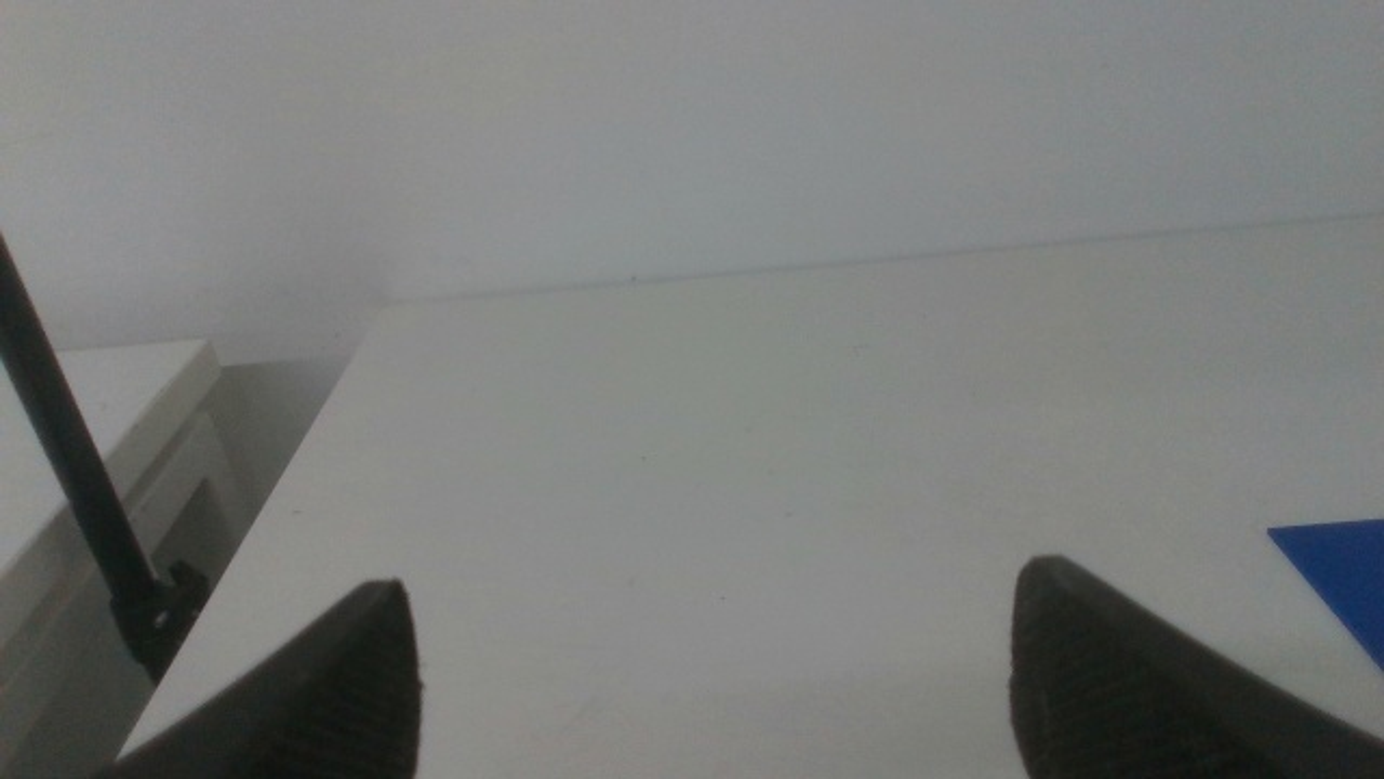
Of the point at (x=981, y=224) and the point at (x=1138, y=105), the point at (x=1138, y=105) is higher.
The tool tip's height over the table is 0.165 m.
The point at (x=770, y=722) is 0.000 m above the table.
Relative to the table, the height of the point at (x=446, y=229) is 0.051 m.
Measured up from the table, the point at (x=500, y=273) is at 0.019 m.
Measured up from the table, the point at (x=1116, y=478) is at 0.000 m.
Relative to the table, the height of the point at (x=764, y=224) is 0.035 m.
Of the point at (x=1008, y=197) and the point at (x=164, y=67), the point at (x=164, y=67) is higher.
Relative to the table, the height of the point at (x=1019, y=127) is 0.079 m.
